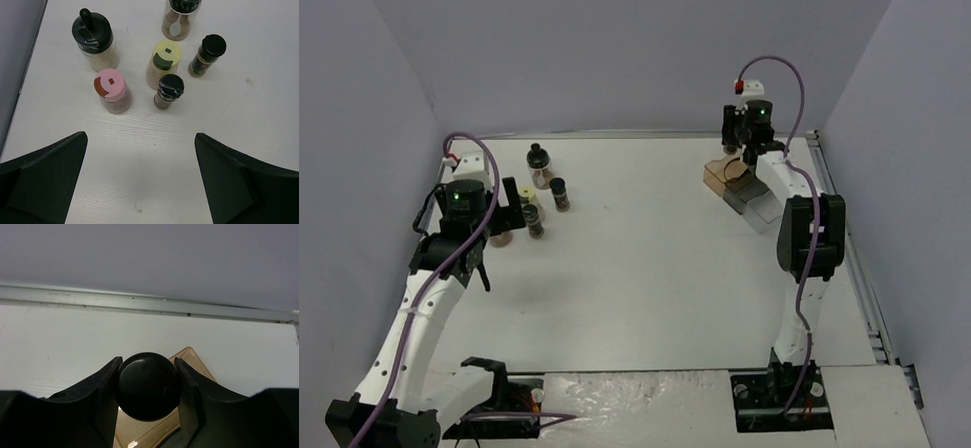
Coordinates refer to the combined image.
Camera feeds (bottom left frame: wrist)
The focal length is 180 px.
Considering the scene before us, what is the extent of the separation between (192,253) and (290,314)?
26.6cm

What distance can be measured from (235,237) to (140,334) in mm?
193

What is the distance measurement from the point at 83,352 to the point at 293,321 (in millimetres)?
396

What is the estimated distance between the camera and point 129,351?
0.308m

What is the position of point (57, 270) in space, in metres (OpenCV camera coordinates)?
(-0.143, -0.104, 0.291)

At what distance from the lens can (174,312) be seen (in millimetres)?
348

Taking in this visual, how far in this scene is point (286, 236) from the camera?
0.200 meters

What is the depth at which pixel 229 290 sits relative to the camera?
12.27 inches

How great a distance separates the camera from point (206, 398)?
6.5 cm

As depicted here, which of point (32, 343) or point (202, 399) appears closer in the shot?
point (202, 399)

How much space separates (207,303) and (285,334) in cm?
15.1

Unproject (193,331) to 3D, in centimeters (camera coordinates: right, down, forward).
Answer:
(8.0, -0.7, 32.5)

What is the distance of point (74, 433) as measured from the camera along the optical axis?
0.061 m

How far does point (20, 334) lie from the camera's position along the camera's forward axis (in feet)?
1.009

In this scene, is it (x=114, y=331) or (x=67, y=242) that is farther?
(x=114, y=331)

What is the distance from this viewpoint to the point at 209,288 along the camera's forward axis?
0.310m

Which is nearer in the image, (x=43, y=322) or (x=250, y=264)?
(x=250, y=264)
